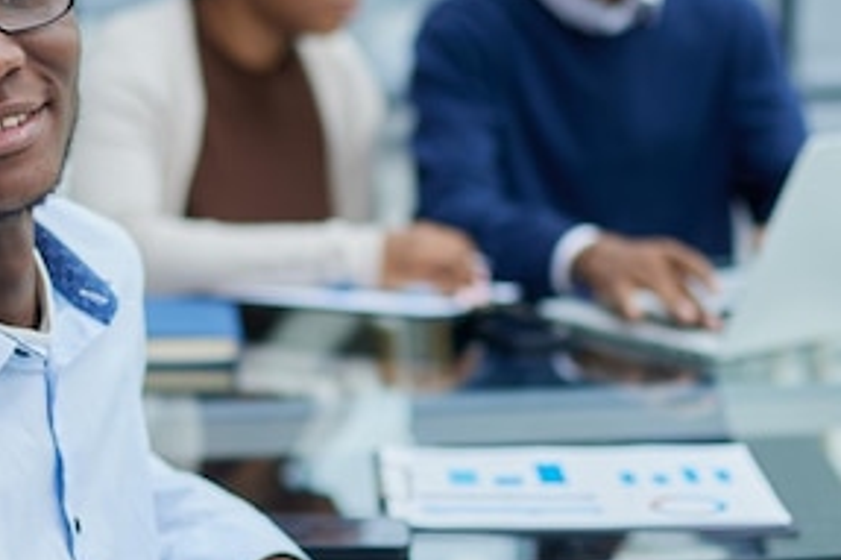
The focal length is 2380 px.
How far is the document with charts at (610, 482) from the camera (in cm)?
193.2
